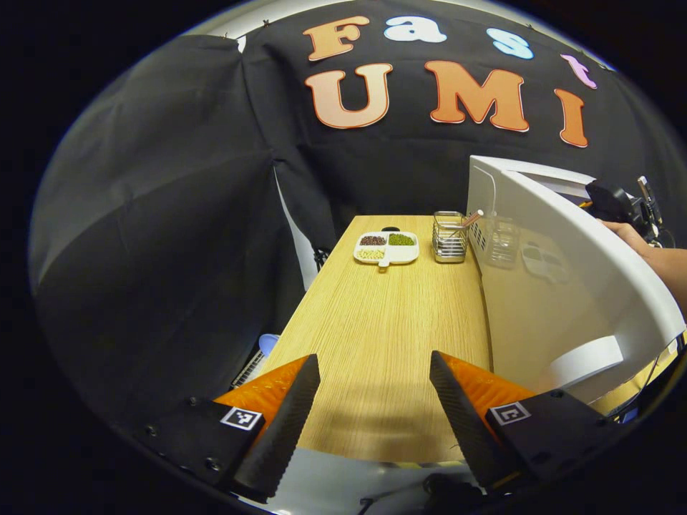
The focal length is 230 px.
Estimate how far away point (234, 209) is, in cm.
64.8
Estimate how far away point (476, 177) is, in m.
0.470
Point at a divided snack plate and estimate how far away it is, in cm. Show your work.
Pixel: (400, 254)
Edge pixels: (353, 250), (418, 248)
Apparent size = √((418 - 353)² + (250 - 248)²) = 65 px
Actual size ≈ 16.4 cm
Distance = focal length · actual size / apparent size = 230 · 16.4 / 65 = 58.0 cm
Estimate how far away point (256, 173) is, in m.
0.713
